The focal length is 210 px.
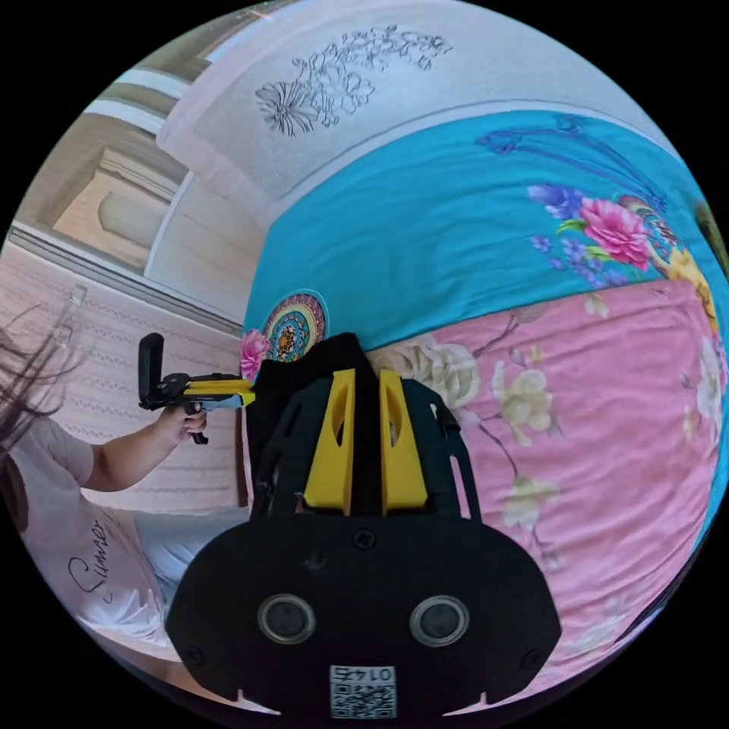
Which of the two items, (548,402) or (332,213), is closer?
(548,402)

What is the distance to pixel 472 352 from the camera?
26.5 cm

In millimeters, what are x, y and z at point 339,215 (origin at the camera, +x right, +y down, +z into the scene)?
(-69, -403, 449)

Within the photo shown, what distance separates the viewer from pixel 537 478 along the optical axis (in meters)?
0.185

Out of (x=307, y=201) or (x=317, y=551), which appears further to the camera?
(x=307, y=201)

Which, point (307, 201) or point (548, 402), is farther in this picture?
point (307, 201)

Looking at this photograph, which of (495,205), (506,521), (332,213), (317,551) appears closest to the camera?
(317,551)

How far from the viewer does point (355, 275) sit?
399mm

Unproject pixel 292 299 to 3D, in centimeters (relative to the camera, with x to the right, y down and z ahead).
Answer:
(-18.4, -18.8, 49.5)

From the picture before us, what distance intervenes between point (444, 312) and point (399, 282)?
4.03 inches

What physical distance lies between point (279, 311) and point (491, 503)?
0.589m

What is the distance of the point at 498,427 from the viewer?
0.747 feet

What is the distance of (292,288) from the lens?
503 mm

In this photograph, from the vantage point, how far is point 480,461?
230 millimetres

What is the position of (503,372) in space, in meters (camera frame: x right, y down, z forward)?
(0.174, -0.003, 0.238)

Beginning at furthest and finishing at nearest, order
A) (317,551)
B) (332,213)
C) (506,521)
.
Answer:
(332,213) → (506,521) → (317,551)

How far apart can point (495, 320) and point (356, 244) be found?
0.325 metres

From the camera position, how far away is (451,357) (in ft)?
0.918

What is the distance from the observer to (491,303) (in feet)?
0.856

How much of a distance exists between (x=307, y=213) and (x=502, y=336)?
63.0cm

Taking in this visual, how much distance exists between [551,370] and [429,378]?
0.541 feet

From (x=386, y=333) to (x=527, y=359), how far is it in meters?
0.215

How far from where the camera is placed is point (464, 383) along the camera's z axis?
0.864ft
